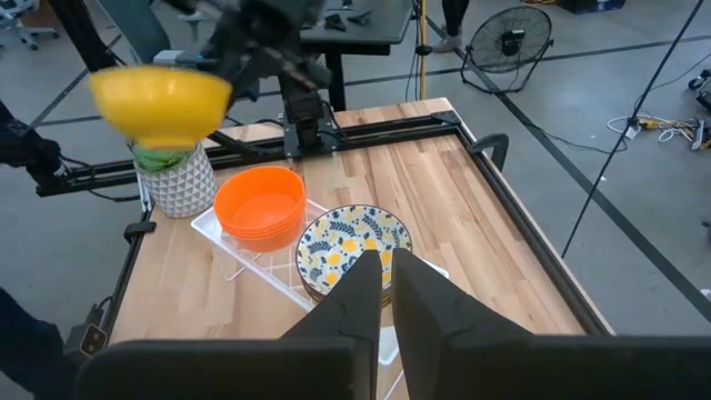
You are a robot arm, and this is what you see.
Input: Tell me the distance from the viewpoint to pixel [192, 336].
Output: Around 56.3 centimeters.
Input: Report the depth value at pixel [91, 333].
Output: Around 53.1 centimeters.
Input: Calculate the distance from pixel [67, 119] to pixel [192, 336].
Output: Around 318.0 centimeters.
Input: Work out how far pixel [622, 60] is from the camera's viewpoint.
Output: Around 301.2 centimeters.
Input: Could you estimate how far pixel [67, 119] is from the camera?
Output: Around 285.5 centimeters.
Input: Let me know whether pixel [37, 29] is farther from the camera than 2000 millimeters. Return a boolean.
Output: True
